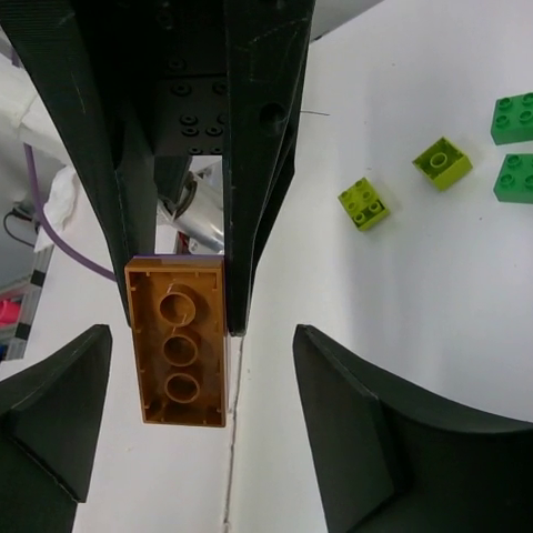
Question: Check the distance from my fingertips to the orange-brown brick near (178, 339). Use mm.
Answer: 11

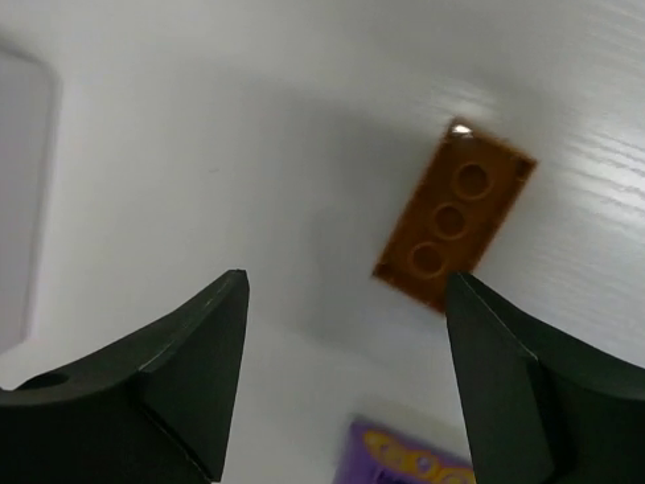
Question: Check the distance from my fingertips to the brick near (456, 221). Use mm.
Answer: 53

